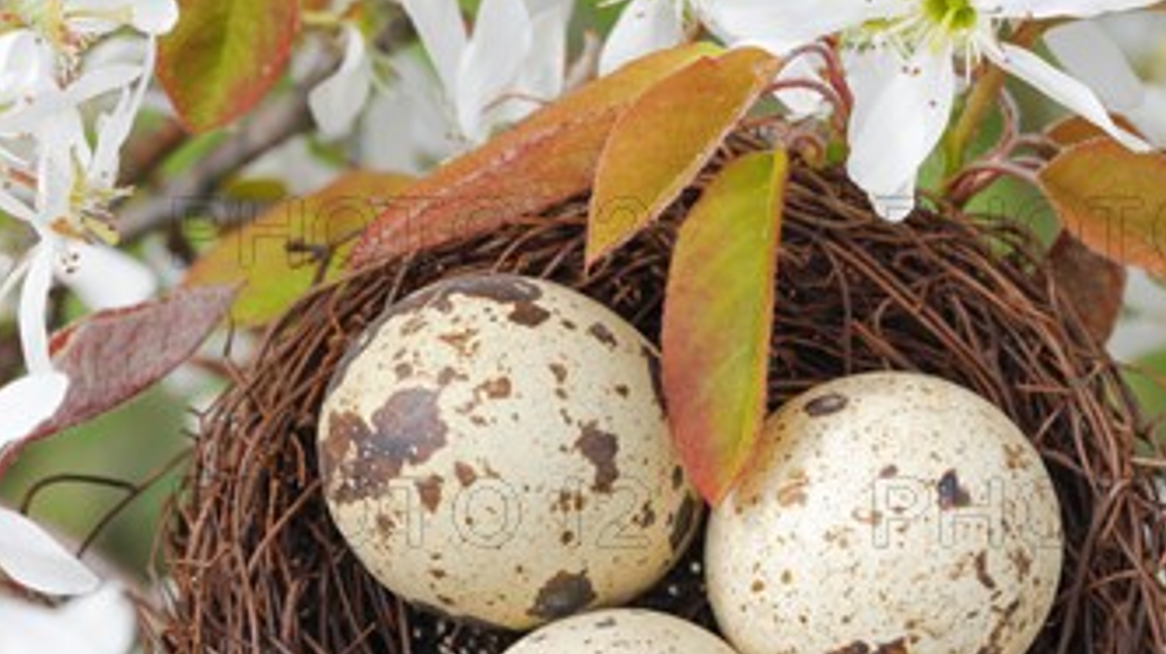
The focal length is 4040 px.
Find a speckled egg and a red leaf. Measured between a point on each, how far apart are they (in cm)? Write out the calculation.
Speckled egg: at (505, 452), depth ≈ 33.5 cm
Red leaf: at (519, 166), depth ≈ 32.1 cm
Gap across the image ≈ 2.2 cm
Depth gap = 33.5 - 32.1 = 1.4 cm
Straight-line distance = √(gap across the image² + depth gap²) = √(2.2² + 1.4²) = 2.6 cm
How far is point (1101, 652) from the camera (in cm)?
34.4
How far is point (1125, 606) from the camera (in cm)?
34.0
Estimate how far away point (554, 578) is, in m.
0.341
